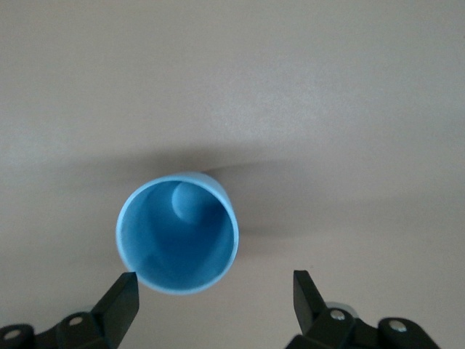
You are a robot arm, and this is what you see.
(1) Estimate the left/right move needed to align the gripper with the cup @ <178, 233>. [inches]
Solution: 1.6in left
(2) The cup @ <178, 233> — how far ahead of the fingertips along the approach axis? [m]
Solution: 0.106m
